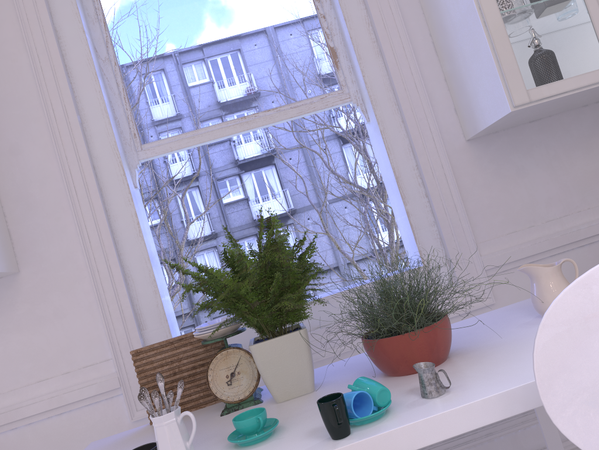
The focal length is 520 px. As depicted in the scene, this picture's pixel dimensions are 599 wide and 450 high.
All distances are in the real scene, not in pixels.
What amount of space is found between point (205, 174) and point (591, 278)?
15.7 feet

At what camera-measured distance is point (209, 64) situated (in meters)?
2.20

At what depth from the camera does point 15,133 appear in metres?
1.97

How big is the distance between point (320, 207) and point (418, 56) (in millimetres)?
3351

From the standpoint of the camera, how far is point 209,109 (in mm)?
2183

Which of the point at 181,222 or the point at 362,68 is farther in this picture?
the point at 181,222

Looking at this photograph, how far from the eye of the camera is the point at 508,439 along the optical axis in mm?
1992

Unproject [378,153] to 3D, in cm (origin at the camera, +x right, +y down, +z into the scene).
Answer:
(34, -31, 223)

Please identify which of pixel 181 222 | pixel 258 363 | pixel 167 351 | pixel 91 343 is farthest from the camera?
pixel 181 222

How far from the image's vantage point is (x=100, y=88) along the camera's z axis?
2.05 m

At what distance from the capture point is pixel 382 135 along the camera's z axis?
6.92 feet

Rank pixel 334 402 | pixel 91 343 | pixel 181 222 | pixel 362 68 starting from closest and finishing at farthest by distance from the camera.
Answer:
pixel 334 402, pixel 91 343, pixel 362 68, pixel 181 222

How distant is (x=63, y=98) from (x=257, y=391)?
4.36ft

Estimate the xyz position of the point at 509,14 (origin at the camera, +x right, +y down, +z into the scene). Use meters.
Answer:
(0.70, -0.70, 1.73)

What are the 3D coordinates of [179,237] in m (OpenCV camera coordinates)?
(-1.22, 0.13, 5.29)

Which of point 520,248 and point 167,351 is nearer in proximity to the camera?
point 167,351

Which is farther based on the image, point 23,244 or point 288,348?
point 23,244

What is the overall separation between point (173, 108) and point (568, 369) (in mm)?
1799

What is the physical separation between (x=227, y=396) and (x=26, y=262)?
99 centimetres

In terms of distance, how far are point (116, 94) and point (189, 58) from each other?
0.34 m

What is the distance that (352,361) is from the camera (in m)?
1.64

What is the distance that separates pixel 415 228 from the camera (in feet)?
6.84

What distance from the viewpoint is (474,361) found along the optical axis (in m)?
1.25
